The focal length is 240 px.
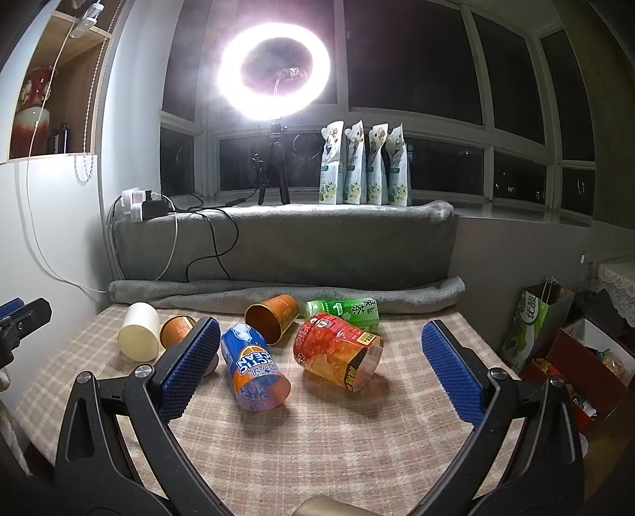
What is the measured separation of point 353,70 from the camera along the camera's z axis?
1032mm

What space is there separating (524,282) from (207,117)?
1514mm

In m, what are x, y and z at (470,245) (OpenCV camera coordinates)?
(0.342, -0.013, 0.479)

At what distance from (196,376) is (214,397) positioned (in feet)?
0.79

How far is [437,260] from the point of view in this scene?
1.604ft

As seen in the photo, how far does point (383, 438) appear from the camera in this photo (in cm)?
20.1

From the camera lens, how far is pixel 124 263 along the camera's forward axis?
49.2 cm

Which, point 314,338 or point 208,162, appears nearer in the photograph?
point 314,338

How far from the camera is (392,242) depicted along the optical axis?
478 millimetres

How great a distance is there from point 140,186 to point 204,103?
0.68 m

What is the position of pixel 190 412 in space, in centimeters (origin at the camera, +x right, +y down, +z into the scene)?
(-16.0, 20.0, 22.3)

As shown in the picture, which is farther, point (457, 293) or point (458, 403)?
point (457, 293)

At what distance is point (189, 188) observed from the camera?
109.8 centimetres

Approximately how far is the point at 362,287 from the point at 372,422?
0.31 metres

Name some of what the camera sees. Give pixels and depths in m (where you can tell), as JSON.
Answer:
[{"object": "blue cup", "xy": [254, 372], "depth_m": 0.236}, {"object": "ring light", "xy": [273, 72]}]

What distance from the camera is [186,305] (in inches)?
18.16

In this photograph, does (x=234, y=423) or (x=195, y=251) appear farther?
(x=195, y=251)

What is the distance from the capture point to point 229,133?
43.85 inches
